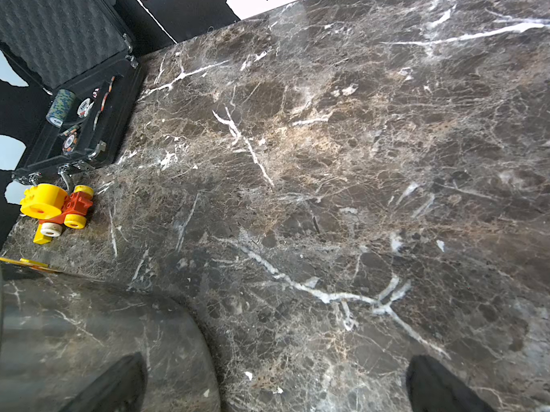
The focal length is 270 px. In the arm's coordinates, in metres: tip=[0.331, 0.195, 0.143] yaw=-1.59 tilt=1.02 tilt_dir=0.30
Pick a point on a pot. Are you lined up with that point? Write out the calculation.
Pot: at (78, 340)
Going straight down, the gripper lands at: (356, 364)
Offset right in the image ≈ -0.141 m
Offset up in the image ≈ 0.011 m
Image right, in the arm's axes = (cos(yaw), sin(yaw)) = (cos(-1.59), sin(-1.59)) = (-0.019, -1.000)
Image up, in the arm's axes = (-sin(yaw), cos(yaw)) = (1.000, -0.019)
Move = offset right * image right + offset up * image up = -0.141 * (-0.019, -1.000) + 0.011 * (1.000, -0.019) = (0.014, 0.141) m
New position = tip + move = (0.331, 0.195) + (0.014, 0.141) = (0.345, 0.336) m
Distance to move = sqrt(0.014^2 + 0.141^2) = 0.142 m
Lined up (within 0.02 m)? 0.142 >= 0.02, so no
